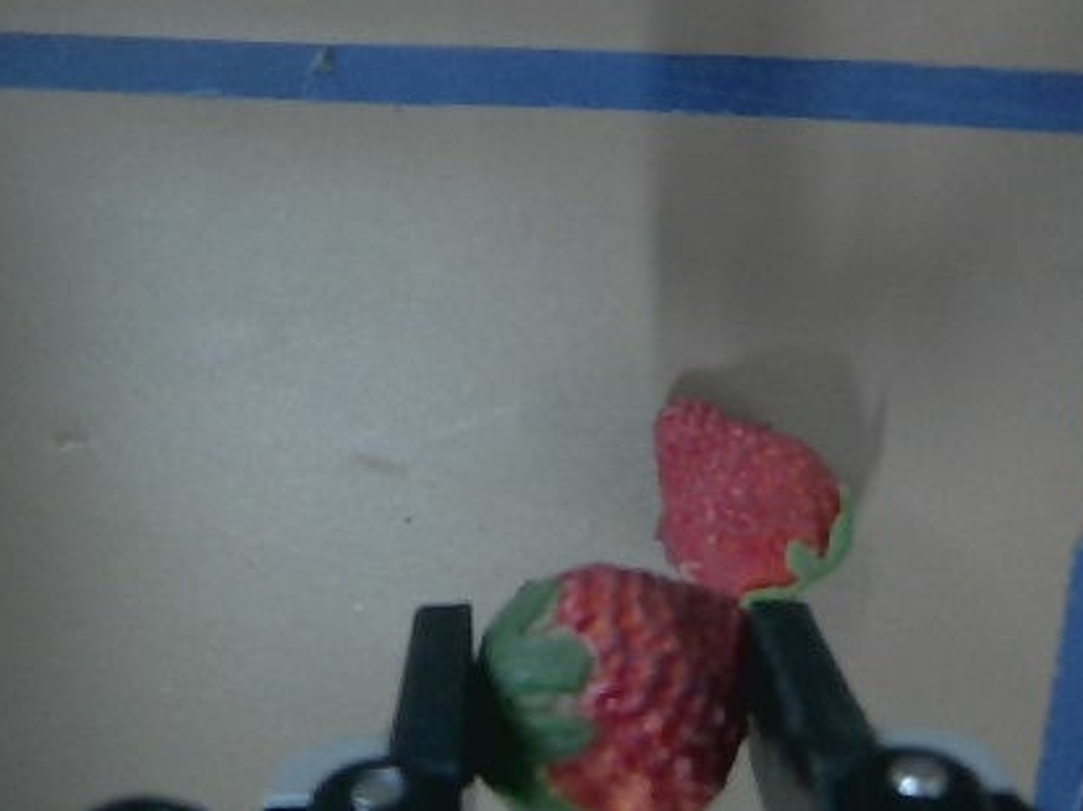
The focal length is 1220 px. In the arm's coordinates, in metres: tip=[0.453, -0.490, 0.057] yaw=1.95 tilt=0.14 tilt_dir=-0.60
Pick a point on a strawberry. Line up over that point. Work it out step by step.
Strawberry: pixel (610, 668)
Where the gripper would land: (611, 679)
Error right in the picture ≈ 0.001 m
Error up in the picture ≈ 0.017 m
Picture right, in the arm's axes = (cos(yaw), sin(yaw)) = (cos(1.95), sin(1.95)) = (-0.370, 0.929)
Picture up, in the arm's axes = (-sin(yaw), cos(yaw)) = (-0.929, -0.370)
Move = error right × picture right + error up × picture up = 0.001 × (-0.370, 0.929) + 0.017 × (-0.929, -0.370) = (-0.016, -0.005) m
Target = tip + move = (0.453, -0.490) + (-0.016, -0.005) = (0.437, -0.495) m
Distance to move = √((-0.016)² + (-0.005)²) = 0.017 m
Lined up already (within 0.02 m)? 0.017 < 0.02, so yes
